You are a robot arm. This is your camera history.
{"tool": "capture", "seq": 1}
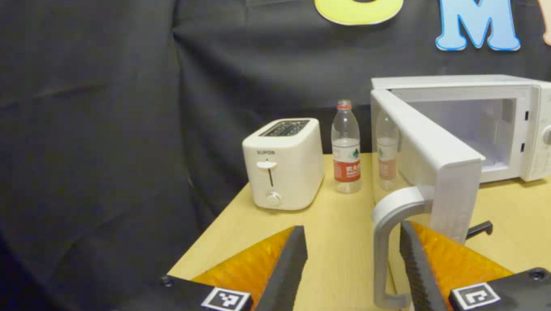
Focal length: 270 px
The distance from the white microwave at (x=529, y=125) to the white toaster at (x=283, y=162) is 21.7 inches.
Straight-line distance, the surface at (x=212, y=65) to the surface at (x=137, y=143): 15.6 inches.
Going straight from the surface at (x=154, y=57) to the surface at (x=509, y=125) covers 41.2 inches.
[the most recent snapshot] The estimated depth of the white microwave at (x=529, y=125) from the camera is 14.1 inches.
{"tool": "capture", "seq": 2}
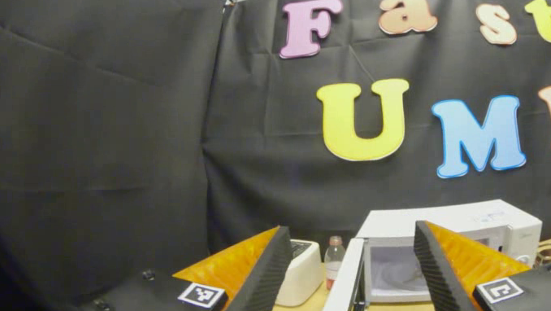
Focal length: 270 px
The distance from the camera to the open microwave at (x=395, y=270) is 20.1 inches.
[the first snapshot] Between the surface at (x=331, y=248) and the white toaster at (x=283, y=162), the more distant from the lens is the white toaster at (x=283, y=162).
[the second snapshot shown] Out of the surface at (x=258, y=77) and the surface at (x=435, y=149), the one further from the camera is the surface at (x=258, y=77).
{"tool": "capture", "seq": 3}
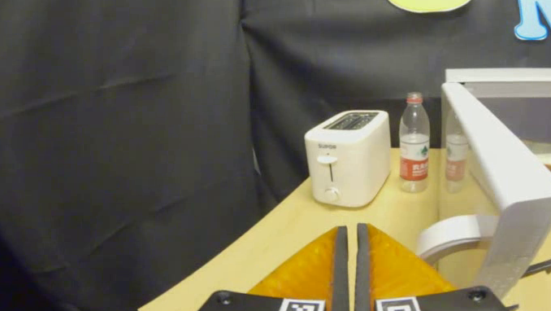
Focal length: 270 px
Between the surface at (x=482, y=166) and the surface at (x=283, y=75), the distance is 33.3 inches.
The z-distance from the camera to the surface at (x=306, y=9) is 28.8 inches.
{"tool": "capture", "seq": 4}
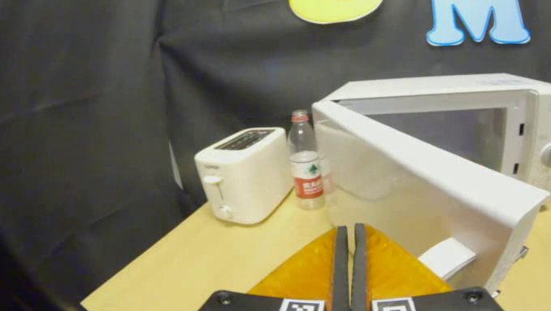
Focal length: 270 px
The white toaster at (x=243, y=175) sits 20.2 inches from the camera.
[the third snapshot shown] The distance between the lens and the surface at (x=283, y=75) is 34.8 inches.
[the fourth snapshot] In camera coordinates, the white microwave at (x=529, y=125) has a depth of 10.3 inches.
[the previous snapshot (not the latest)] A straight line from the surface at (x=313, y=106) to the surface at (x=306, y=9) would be 15.1 inches long.
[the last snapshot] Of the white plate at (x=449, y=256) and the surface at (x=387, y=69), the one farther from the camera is the surface at (x=387, y=69).
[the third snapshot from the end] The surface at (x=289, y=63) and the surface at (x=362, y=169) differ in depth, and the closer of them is the surface at (x=362, y=169).
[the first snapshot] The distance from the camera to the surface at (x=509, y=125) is 15.9 inches.
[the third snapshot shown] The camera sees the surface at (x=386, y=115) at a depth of 23.0 inches.
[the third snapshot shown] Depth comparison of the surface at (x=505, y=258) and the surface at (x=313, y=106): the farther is the surface at (x=313, y=106).
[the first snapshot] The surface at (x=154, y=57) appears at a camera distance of 29.7 inches.
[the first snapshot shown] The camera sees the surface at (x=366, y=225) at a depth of 18.9 inches.
